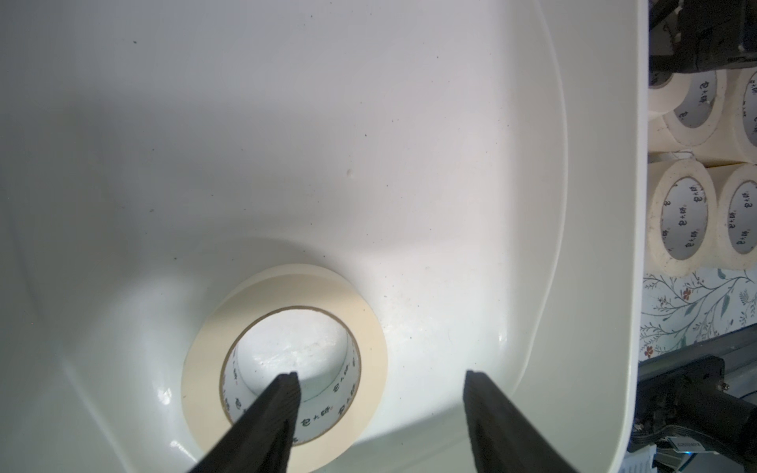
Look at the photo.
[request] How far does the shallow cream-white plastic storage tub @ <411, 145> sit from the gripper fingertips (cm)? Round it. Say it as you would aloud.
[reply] Sixteen centimetres
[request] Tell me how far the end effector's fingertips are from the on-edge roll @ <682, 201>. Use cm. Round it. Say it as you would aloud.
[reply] Forty centimetres
